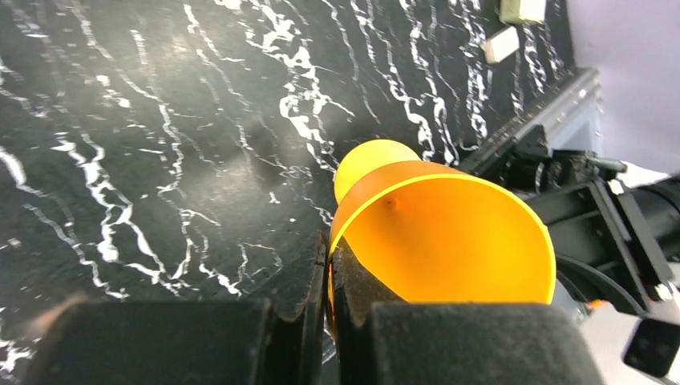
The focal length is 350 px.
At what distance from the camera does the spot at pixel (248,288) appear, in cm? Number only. 38.2
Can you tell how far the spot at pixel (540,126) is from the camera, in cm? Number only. 59.4
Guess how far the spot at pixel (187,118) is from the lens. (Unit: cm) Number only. 31.8
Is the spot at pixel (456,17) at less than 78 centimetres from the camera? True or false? True
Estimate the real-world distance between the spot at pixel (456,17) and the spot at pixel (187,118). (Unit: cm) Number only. 37.1
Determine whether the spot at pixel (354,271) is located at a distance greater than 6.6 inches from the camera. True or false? False
